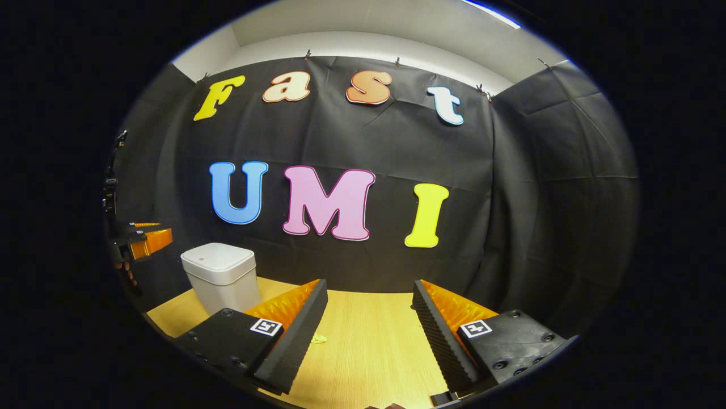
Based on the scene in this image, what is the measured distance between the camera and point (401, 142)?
71.1 cm

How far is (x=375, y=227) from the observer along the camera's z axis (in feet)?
2.349

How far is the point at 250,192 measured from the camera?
0.686 m

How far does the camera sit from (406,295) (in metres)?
0.769

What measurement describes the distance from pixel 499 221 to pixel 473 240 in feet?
0.534

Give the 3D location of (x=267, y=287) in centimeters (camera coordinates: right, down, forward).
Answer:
(-47.2, 42.3, 70.9)

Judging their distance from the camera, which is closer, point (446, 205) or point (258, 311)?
point (258, 311)

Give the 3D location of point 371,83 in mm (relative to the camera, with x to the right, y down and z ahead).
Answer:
(27, -731, 720)

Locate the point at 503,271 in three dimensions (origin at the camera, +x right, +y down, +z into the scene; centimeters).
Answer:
(61.8, 31.4, 59.9)

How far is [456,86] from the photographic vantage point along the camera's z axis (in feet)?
2.363

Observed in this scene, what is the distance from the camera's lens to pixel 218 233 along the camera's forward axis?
69.2 cm

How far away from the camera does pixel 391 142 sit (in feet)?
2.331

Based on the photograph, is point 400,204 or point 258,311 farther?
point 400,204

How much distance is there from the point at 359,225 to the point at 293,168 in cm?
37.8

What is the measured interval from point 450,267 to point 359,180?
60.4cm

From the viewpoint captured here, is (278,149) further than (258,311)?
Yes

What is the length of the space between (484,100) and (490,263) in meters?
1.049

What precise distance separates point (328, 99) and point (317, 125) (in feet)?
0.581

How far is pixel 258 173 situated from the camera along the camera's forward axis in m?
0.683

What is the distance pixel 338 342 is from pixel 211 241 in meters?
0.834

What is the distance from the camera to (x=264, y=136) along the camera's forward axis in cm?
66.4
